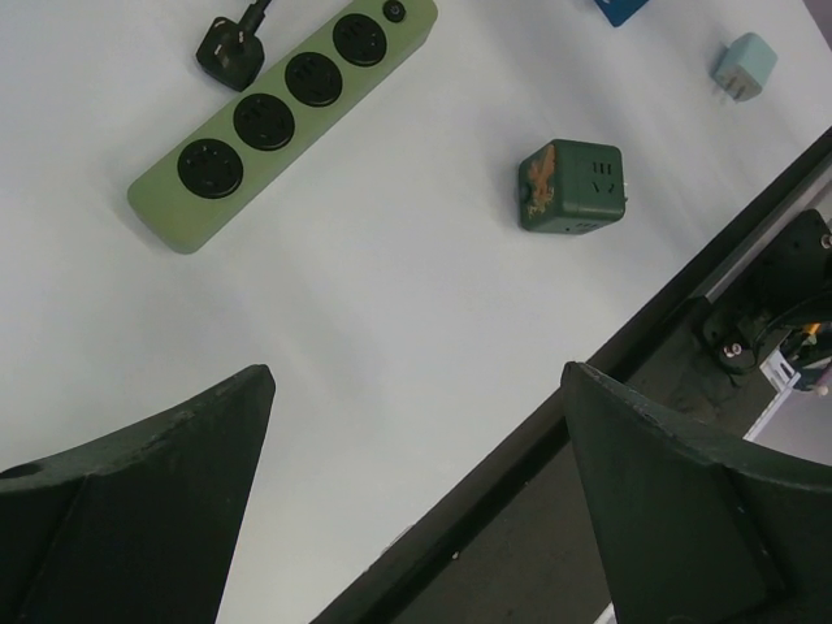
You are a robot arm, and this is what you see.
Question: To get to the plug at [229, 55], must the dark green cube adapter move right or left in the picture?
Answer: Left.

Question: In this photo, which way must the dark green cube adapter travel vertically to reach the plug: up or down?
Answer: Up.

